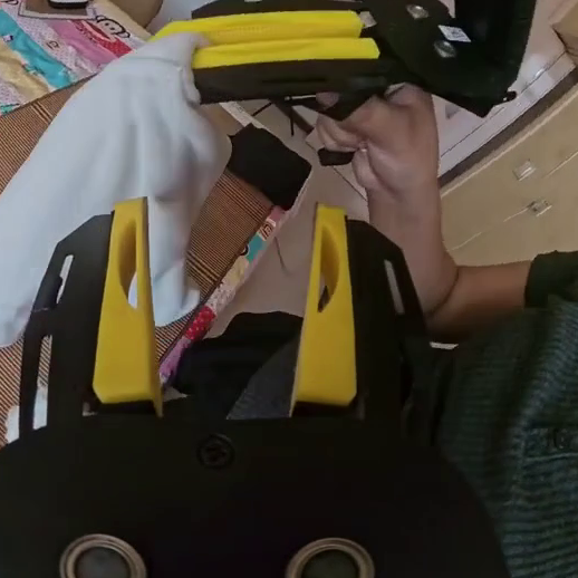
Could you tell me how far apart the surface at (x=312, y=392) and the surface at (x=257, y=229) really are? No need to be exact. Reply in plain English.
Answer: I get 39 inches.
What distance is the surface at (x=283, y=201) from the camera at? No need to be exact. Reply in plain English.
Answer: Depth: 46 inches.
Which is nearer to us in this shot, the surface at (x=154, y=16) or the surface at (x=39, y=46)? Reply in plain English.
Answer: The surface at (x=39, y=46).
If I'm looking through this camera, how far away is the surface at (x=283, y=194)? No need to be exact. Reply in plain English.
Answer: About 46 inches.
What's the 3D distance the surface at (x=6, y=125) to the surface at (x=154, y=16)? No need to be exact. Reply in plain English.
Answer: 81 inches or so.
